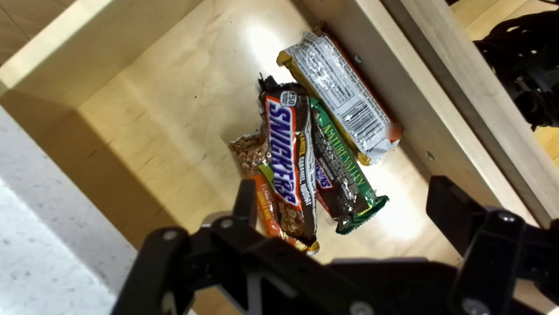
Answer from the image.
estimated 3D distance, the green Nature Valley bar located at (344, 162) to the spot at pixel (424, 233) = 0.12 meters.
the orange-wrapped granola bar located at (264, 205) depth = 0.27 meters.
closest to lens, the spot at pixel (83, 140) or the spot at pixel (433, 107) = The spot at pixel (433, 107).
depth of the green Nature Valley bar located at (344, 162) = 0.27 meters.
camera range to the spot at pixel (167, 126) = 0.29 meters.
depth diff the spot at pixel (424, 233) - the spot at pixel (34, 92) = 0.10 meters.
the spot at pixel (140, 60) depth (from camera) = 0.28 meters.
